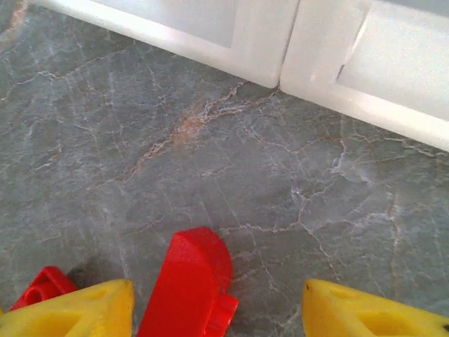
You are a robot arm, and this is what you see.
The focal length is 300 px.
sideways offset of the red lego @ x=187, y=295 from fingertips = Left: 0.01 m
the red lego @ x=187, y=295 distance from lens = 0.09 m
